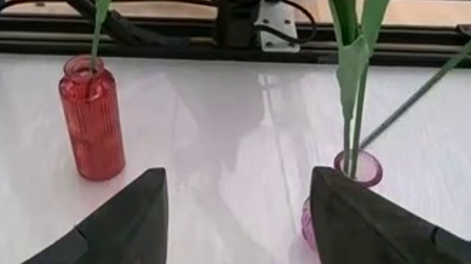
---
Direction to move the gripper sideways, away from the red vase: right.
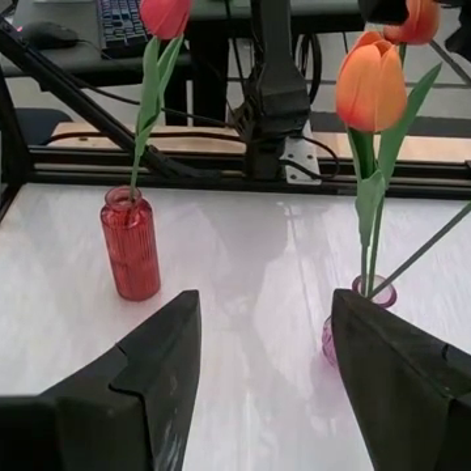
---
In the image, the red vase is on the left.
